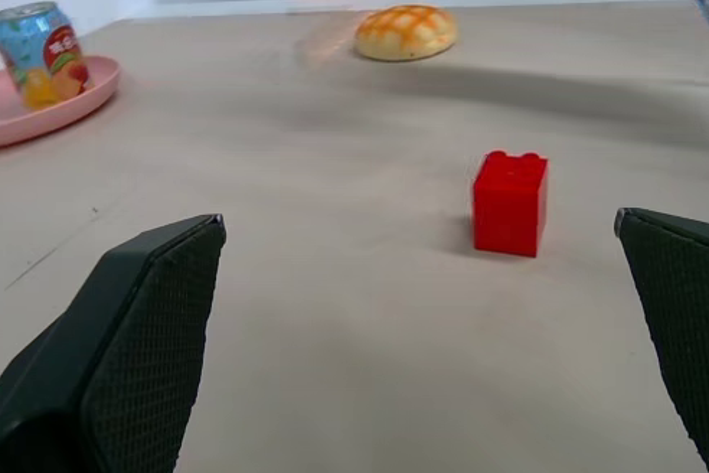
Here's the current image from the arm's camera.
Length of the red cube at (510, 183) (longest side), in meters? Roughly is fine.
Best guess, 0.05 meters.
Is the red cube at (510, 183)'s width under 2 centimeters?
no
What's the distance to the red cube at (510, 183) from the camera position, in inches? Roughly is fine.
The depth is 10 inches.
